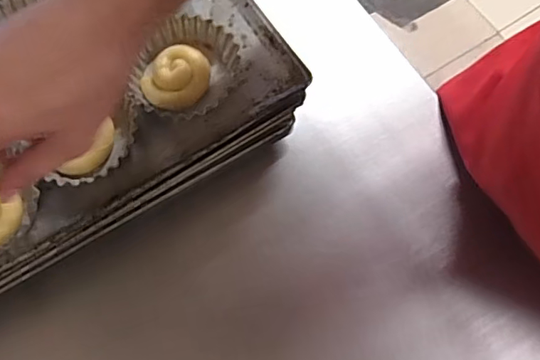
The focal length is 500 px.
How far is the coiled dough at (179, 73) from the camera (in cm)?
43.3
